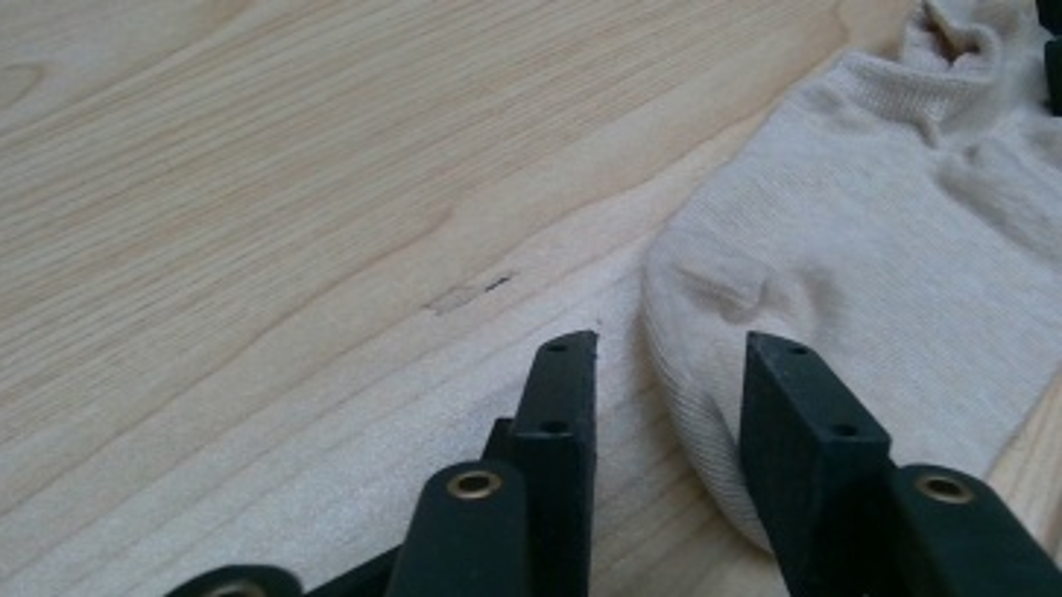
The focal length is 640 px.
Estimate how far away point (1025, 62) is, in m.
0.17
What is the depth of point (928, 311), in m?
0.13
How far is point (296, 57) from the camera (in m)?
0.15
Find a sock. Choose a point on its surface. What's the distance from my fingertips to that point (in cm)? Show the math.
Where the fingertips would meet: at (666, 387), depth ≈ 11.2 cm
Sock: at (908, 235), depth ≈ 14.0 cm
Forward = object depth - fingertip depth = 14.0 - 11.2 = 2.8 cm
Right of the fingertips ≈ 5.7 cm
Down from the fingertips ≈ -3.2 cm
Distance = sqrt(forward^2 + right^2 + down^2) = sqrt(2.8^2 + 5.7^2 + (-3.2)^2) = 7.1 cm
